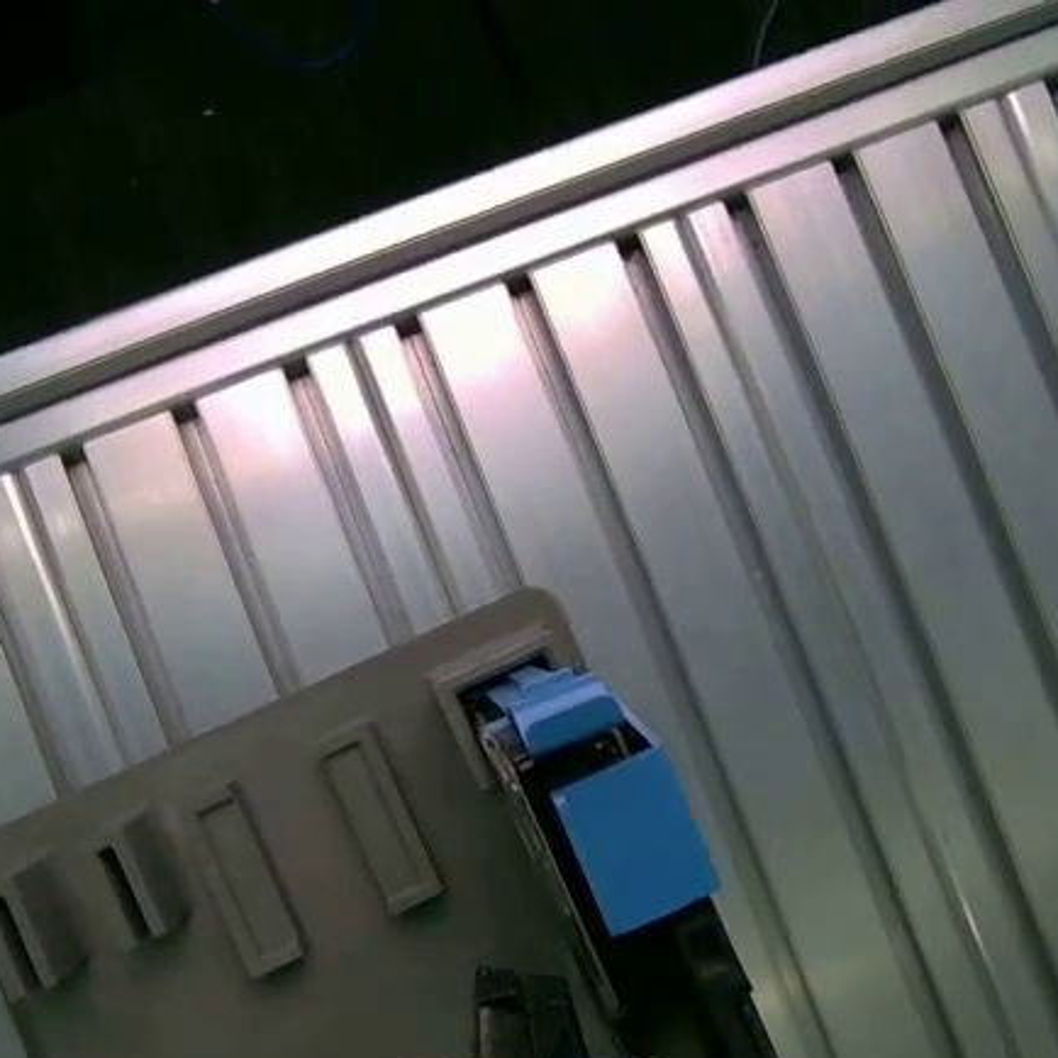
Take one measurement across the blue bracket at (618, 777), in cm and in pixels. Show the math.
Actual size: about 2.2 cm
Endpoints: (557, 816), (665, 749)
Size in pixels = sqrt((665 - 557)^2 + (816 - 749)^2) = 127 px
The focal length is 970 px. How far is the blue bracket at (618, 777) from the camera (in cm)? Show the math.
Depth = focal length * actual size / size in pixels = 970 * 2.2 / 127 = 16.8 cm
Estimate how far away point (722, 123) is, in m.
0.321
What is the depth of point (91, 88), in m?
1.126
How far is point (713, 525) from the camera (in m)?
0.320
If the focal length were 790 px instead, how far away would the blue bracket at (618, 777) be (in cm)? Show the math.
Depth = focal length * actual size / size in pixels = 790 * 2.2 / 127 = 13.7 cm
